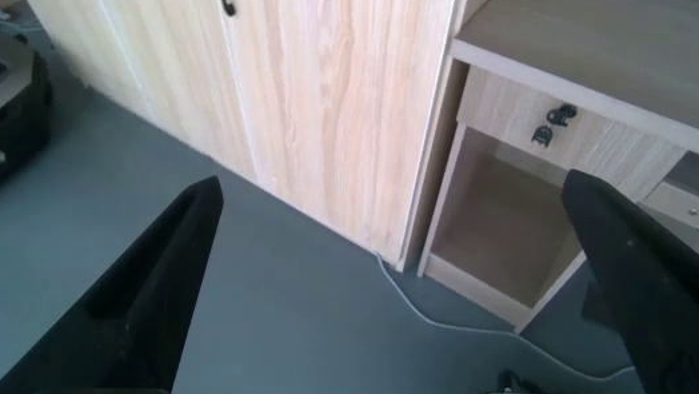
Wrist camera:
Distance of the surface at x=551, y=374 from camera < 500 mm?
nope
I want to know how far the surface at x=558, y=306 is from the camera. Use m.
1.132
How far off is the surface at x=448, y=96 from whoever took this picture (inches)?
27.2
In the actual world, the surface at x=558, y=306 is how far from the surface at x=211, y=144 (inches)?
40.8
